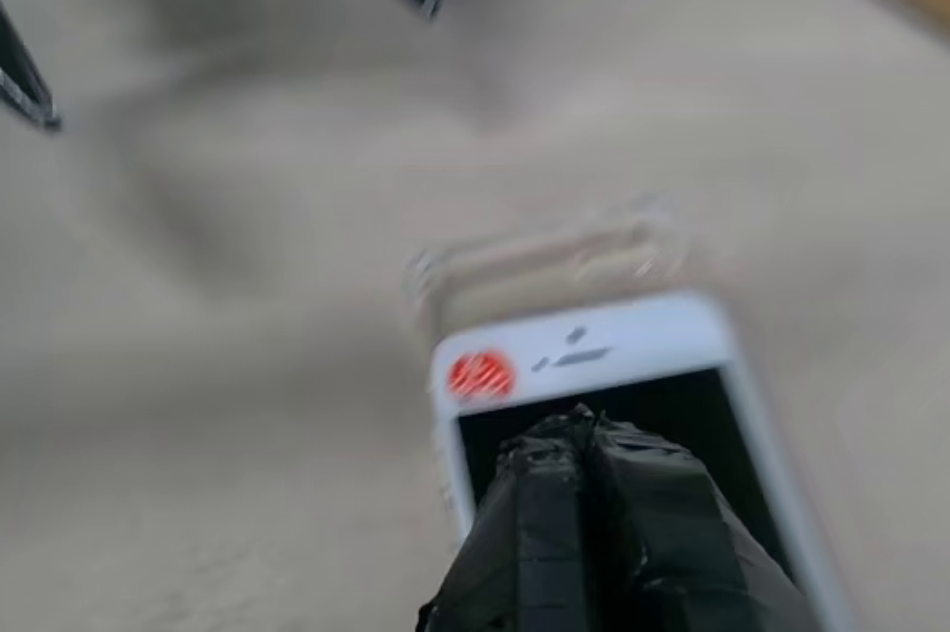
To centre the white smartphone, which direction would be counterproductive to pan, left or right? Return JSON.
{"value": "left"}
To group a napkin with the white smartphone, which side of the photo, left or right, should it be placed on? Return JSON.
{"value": "right"}
